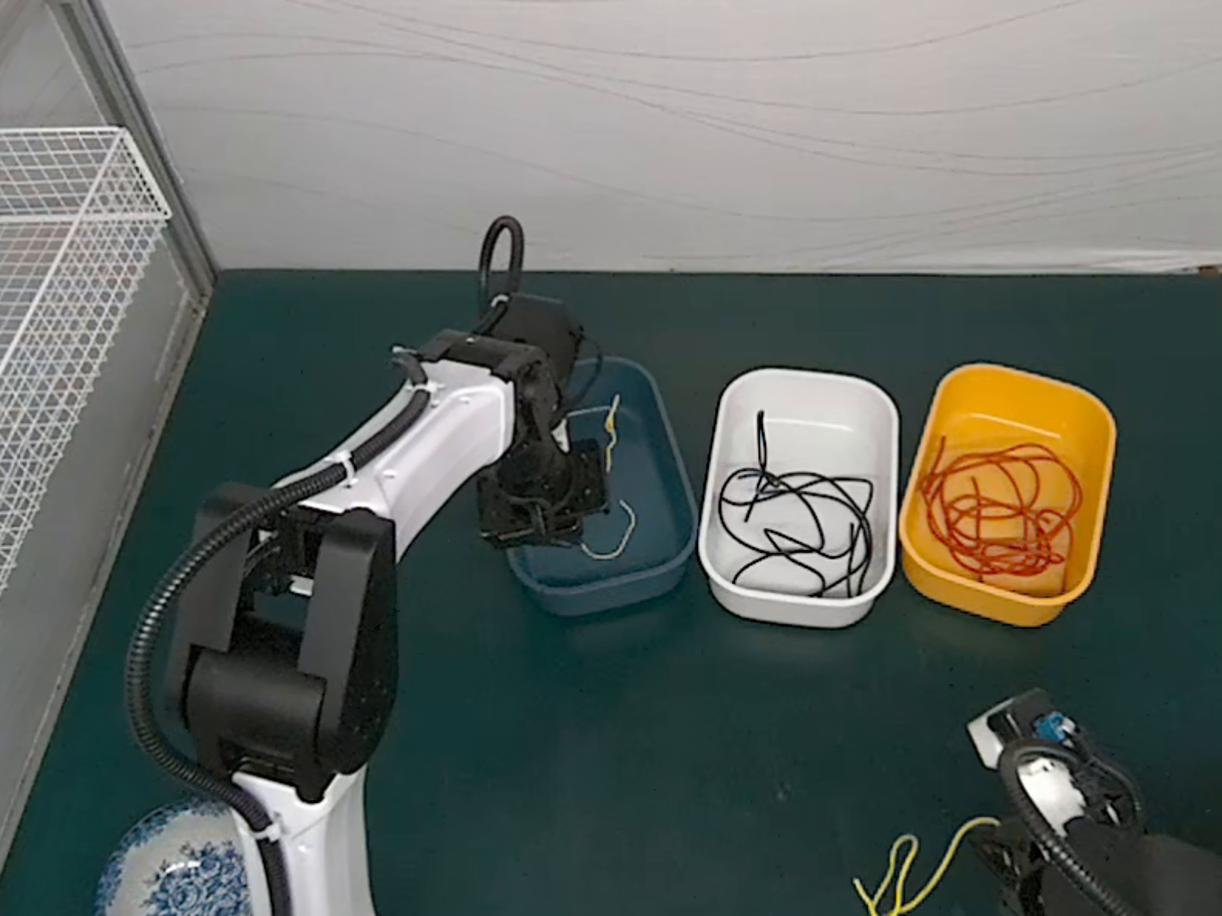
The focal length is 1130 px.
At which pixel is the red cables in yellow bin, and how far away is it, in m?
(1009, 508), 1.044 m
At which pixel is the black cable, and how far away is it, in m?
(814, 529), 1.029 m
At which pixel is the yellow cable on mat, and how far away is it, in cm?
(923, 839), 69.9 cm
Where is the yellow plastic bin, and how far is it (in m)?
(1004, 507), 1.045 m
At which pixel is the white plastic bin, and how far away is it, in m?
(804, 468), 1.064 m
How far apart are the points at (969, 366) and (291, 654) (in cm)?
71.0
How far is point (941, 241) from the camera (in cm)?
123.9
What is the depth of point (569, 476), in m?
0.847
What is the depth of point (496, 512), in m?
0.864
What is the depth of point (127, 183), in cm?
77.9
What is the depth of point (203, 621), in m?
0.529
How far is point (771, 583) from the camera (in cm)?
98.3
